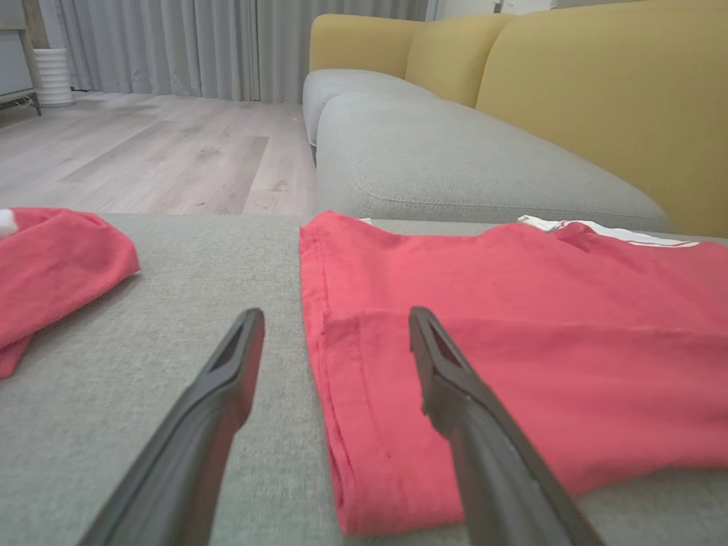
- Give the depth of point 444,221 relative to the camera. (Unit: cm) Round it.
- Roughly 56cm
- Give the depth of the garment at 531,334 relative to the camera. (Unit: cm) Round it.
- Roughly 21cm
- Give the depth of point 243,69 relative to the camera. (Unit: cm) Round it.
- Roughly 312cm
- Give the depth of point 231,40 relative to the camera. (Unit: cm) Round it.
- Roughly 300cm
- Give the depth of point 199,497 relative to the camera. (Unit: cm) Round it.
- Roughly 6cm
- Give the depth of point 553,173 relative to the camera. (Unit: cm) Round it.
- Roughly 66cm
